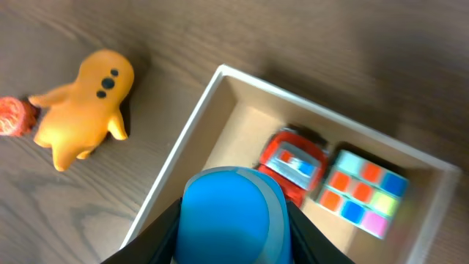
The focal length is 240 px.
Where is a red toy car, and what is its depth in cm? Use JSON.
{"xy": [294, 157], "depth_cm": 20.7}
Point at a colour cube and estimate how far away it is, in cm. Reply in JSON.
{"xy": [362, 193], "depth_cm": 20.7}
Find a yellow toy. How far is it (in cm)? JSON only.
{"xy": [83, 116], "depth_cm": 26.2}
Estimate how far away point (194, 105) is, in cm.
30.7
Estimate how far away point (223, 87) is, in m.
0.218
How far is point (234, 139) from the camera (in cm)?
28.8
